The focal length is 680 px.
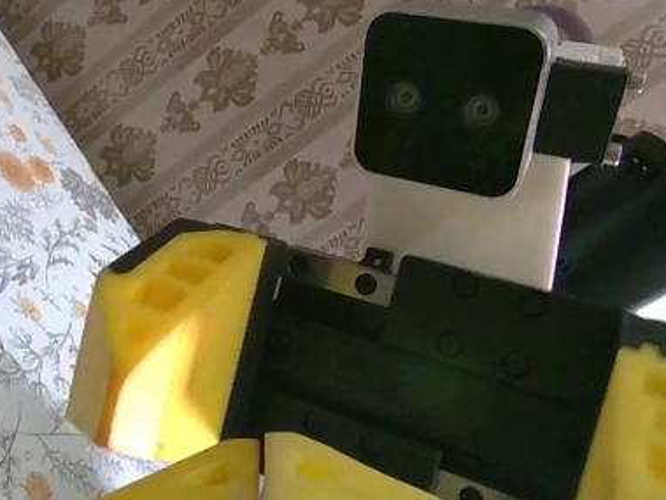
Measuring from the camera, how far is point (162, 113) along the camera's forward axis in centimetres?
70.7

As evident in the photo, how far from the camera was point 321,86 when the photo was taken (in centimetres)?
68.5

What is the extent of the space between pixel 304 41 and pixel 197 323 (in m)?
0.585

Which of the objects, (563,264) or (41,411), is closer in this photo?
(563,264)

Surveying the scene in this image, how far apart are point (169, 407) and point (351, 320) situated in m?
0.064

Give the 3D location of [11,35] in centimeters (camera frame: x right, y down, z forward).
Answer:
(-36.0, -24.0, 71.8)

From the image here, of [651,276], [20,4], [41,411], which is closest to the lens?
[651,276]

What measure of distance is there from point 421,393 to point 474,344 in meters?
0.018

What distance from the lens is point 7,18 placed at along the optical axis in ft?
2.341

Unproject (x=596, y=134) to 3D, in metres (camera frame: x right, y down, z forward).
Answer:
(0.059, -0.027, 0.162)

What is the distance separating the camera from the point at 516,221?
0.176 meters

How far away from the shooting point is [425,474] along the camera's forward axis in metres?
0.172

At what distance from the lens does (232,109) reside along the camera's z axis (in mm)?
698

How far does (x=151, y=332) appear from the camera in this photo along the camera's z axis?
0.124 metres

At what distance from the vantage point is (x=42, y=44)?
2.339 ft

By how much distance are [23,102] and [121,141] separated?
124 mm

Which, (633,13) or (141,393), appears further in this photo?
(633,13)

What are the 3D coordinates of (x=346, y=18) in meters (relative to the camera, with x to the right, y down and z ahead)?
(0.012, -0.229, 0.672)

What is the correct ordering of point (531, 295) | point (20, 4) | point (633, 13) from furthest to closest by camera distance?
point (20, 4) > point (633, 13) > point (531, 295)

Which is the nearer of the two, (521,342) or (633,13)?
(521,342)

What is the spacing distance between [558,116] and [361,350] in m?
0.074

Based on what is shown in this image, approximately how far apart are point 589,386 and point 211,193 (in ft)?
1.927

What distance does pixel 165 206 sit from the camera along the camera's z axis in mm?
722
